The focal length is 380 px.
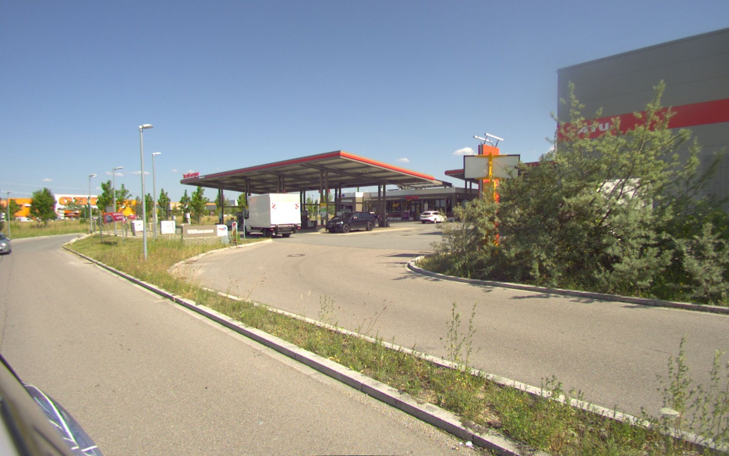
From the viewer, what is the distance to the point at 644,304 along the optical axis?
19.3ft

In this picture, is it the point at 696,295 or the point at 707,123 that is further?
the point at 707,123

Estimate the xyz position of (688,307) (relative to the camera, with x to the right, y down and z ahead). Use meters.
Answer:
(4.80, 1.14, 5.51)

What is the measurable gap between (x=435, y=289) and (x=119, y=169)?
2786 cm

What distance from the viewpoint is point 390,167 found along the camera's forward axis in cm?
3293

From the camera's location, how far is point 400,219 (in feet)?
185

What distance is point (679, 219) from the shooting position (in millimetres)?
6507

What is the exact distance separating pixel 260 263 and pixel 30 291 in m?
6.76

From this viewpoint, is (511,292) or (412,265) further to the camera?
(412,265)

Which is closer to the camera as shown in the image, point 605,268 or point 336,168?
point 605,268

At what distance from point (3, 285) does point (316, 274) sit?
29.7 ft

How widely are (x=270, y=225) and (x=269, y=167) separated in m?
10.9

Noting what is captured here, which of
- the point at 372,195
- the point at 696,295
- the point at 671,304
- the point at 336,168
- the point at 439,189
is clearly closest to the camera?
the point at 671,304

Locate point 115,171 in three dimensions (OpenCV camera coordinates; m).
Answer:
(-17.81, -3.90, 27.77)

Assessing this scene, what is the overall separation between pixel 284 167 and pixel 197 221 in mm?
37839

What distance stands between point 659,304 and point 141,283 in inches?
447

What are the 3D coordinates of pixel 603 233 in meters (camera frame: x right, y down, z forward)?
(5.04, 0.14, 7.80)

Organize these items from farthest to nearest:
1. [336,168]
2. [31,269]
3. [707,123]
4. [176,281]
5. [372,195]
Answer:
[372,195] → [336,168] → [707,123] → [31,269] → [176,281]

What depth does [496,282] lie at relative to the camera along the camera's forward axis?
26.9 ft

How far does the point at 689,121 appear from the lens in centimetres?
1779

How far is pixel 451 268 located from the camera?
32.4 ft

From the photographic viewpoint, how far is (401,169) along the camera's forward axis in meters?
34.1

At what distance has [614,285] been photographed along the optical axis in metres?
6.62
